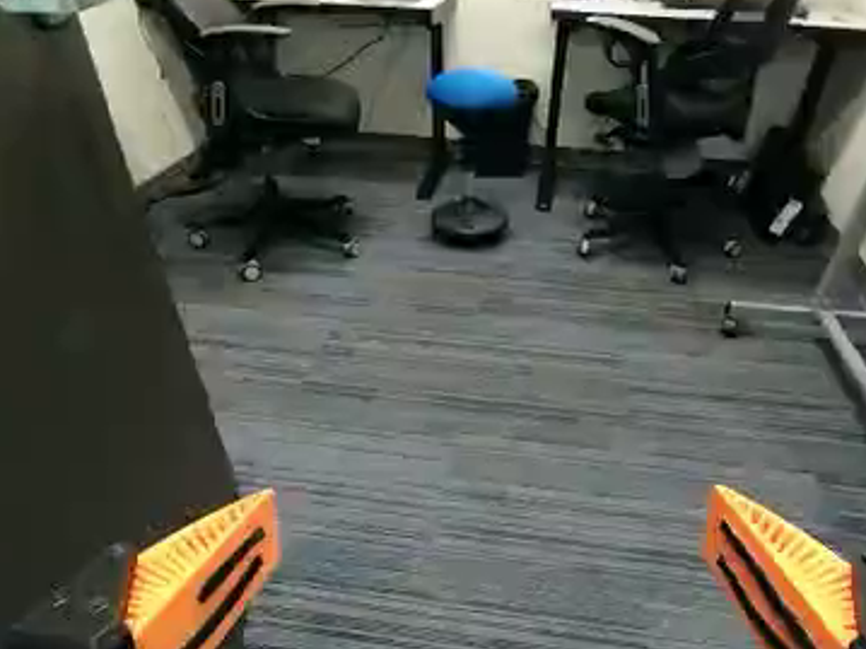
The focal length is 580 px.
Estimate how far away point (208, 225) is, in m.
2.281
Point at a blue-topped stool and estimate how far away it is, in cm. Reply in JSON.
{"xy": [490, 107], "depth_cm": 192.8}
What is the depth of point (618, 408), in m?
1.567
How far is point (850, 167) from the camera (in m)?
2.248
